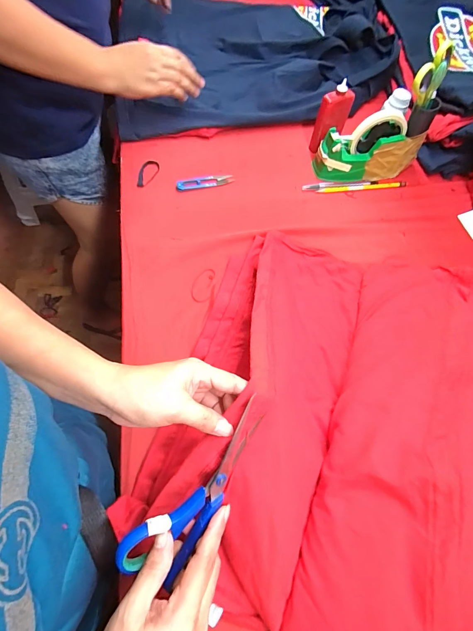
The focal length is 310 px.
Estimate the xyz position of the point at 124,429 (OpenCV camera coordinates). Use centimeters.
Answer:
(-13.8, 14.0, 38.7)

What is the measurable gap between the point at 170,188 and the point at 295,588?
0.581 metres

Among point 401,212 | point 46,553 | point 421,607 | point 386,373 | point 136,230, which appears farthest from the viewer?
point 401,212

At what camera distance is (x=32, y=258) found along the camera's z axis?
148.3 cm

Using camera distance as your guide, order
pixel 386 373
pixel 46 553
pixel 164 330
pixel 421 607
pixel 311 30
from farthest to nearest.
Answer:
1. pixel 311 30
2. pixel 164 330
3. pixel 386 373
4. pixel 421 607
5. pixel 46 553

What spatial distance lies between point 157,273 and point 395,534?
1.408ft

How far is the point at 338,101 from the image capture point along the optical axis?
0.555 metres

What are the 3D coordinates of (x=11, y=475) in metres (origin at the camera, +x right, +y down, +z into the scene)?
(-0.139, 0.099, 0.194)

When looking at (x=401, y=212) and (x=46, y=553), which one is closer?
(x=46, y=553)

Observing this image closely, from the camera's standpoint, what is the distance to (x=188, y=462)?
0.966 feet

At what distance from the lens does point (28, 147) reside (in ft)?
2.014

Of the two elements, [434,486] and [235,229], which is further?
[235,229]

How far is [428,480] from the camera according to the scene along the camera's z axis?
0.291 metres

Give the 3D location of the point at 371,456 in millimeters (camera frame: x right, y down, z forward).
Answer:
(136, 142, 317)

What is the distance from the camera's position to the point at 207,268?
19.45 inches

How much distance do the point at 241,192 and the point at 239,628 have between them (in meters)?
0.599

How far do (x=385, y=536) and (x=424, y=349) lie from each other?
0.686ft

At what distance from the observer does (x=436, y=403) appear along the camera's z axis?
0.346m

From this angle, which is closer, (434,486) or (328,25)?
(434,486)

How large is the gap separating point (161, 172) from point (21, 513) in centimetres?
53.7

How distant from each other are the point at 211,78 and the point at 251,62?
11.4 cm

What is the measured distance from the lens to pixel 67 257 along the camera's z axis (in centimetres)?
149.5

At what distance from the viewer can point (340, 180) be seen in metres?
0.595
